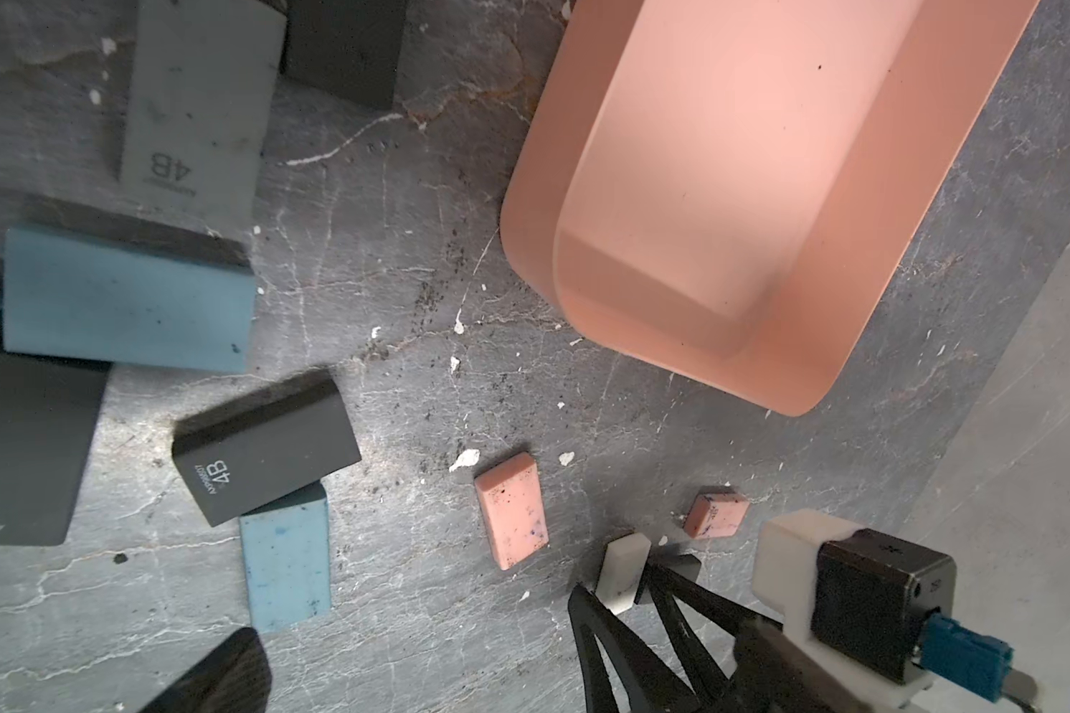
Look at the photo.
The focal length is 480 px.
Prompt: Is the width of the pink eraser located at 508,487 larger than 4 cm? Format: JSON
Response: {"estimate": false}

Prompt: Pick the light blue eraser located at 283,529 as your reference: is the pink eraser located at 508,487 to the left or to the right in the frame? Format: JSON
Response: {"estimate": "right"}

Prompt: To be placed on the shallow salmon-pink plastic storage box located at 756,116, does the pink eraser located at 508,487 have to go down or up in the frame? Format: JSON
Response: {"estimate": "up"}

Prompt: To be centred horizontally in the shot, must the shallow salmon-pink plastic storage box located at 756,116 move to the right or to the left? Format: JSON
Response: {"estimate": "left"}

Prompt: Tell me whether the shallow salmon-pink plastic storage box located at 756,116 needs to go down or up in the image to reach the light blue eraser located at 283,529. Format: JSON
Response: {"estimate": "down"}

